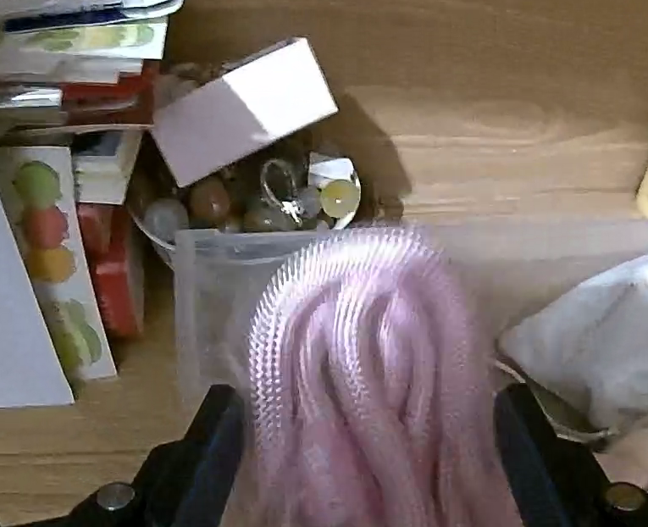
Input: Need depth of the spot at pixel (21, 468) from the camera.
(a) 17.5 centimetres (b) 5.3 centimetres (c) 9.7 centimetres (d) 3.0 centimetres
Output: (a) 17.5 centimetres
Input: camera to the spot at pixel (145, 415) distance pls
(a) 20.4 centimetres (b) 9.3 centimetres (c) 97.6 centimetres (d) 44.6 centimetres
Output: (a) 20.4 centimetres
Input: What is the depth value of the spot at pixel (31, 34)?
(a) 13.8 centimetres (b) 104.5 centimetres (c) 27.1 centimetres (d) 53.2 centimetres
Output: (a) 13.8 centimetres
